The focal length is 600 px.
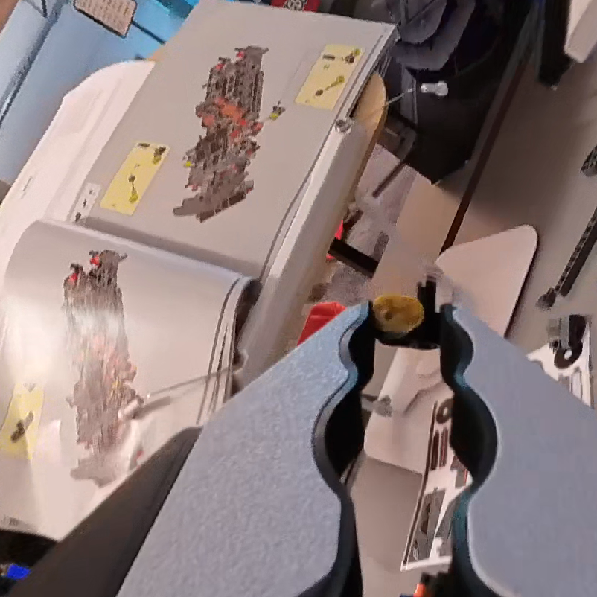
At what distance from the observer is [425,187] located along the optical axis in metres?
0.756

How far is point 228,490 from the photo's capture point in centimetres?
8.3

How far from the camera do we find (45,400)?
473 millimetres

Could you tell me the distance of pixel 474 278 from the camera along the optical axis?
53.1 cm

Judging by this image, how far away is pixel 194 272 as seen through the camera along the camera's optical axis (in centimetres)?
43.5

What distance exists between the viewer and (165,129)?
53.1 centimetres

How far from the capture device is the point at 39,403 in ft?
1.559

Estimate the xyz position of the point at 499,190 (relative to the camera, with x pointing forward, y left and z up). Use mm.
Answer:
(575, -200, 102)

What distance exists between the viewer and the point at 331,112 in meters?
0.479

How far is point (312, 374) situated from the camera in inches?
4.20
